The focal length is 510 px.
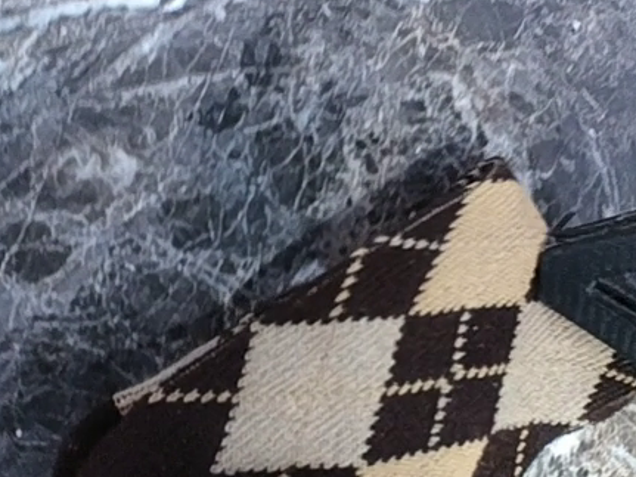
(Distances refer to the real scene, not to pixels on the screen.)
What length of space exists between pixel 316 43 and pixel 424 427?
10.1cm

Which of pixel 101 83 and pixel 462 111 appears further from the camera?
pixel 462 111

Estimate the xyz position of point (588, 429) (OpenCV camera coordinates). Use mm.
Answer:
(87, 60, 139)

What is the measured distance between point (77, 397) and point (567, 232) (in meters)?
0.130

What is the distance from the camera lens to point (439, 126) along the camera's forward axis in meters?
0.138

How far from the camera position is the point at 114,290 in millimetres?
109

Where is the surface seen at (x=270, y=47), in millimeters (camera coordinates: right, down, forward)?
(-13, -50, 128)

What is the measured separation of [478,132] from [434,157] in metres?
0.018

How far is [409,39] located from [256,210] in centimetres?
6.9

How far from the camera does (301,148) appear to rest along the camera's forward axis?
0.126 m

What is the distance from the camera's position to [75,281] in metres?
0.107

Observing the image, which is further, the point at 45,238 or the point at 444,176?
the point at 444,176

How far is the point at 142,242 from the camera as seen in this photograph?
0.112m

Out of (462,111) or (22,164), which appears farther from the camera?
(462,111)

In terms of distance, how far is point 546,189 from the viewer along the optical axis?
0.476ft

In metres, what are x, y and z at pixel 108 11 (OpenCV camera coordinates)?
(-0.055, -0.060, 0.117)

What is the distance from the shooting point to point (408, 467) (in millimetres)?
103

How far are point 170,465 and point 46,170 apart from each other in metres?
0.073

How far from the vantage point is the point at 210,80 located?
0.401 feet

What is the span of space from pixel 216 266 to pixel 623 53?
0.570ft

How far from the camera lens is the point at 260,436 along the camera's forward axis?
0.096 metres
